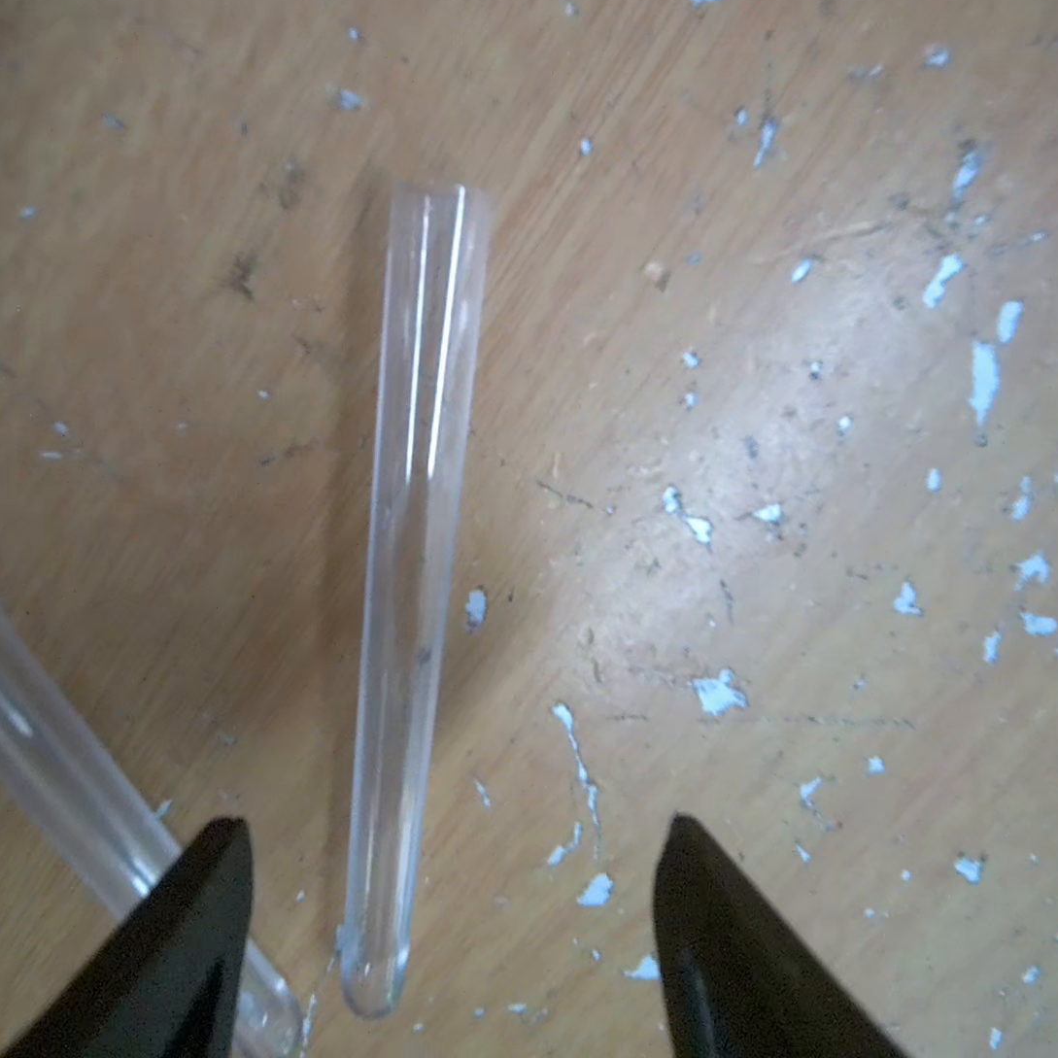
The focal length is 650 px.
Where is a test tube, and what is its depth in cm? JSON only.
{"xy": [441, 218], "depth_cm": 10.4}
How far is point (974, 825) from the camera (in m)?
0.146
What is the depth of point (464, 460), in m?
0.114
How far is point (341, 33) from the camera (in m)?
0.096
